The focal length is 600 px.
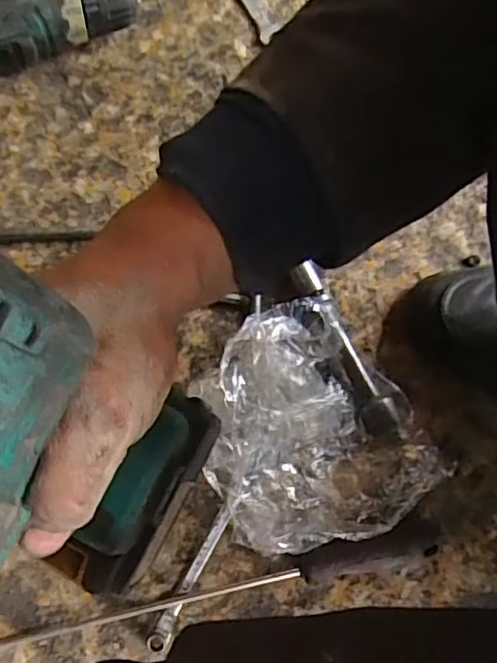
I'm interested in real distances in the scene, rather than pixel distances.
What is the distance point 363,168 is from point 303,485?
28.6 centimetres

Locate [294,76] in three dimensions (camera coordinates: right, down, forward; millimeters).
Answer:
(14, -89, 230)

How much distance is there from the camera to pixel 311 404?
0.477m

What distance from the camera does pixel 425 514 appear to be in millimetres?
489

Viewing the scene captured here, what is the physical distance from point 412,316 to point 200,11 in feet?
1.124

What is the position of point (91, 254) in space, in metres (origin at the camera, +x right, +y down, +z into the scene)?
(-0.053, -0.025, 0.200)

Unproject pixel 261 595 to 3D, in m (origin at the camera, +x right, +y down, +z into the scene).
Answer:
(0.009, 0.203, 0.451)

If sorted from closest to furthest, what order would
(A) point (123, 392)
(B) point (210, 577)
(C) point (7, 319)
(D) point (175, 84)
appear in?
(C) point (7, 319)
(A) point (123, 392)
(B) point (210, 577)
(D) point (175, 84)

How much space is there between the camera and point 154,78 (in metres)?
0.569

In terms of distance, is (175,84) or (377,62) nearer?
(377,62)

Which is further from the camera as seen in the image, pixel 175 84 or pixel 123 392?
pixel 175 84

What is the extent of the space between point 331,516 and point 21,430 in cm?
36.4

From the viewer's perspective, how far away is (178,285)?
0.207m

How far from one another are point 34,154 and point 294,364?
0.291 metres

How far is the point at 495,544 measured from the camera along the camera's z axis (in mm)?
493

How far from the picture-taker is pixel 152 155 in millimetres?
544

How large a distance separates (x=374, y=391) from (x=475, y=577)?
16.0cm

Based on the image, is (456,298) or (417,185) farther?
(456,298)

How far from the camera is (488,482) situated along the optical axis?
20.01 inches

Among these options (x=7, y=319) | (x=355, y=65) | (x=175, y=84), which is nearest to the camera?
(x=7, y=319)

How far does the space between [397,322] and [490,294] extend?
0.071 metres

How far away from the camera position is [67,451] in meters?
0.167

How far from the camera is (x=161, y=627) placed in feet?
1.379
